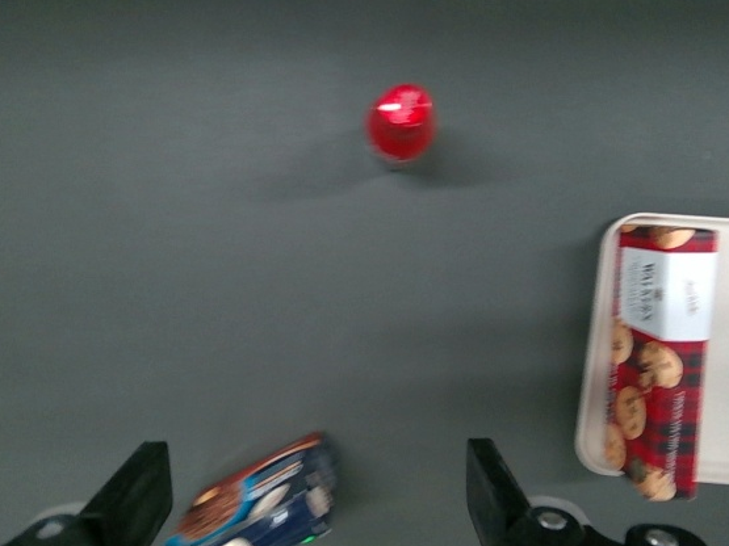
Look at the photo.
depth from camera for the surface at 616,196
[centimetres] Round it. roughly 50 cm
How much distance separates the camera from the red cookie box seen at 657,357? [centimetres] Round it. roughly 42 cm
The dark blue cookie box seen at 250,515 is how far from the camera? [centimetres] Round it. roughly 48 cm
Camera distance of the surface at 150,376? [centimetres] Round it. roughly 53 cm
